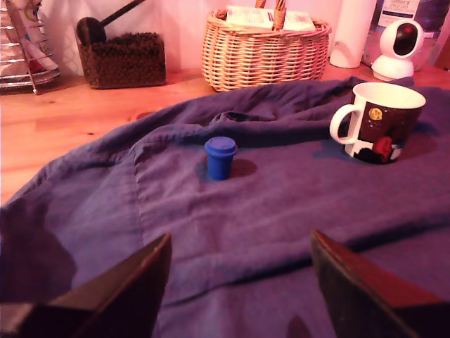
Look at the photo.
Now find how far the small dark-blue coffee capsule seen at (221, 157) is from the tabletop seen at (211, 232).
About 0.087 meters
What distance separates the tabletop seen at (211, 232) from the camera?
About 0.283 meters
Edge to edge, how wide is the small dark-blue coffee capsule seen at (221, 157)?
About 0.029 meters
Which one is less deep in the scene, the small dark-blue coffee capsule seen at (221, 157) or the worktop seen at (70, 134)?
The small dark-blue coffee capsule
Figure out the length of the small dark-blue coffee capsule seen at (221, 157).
About 0.047 meters
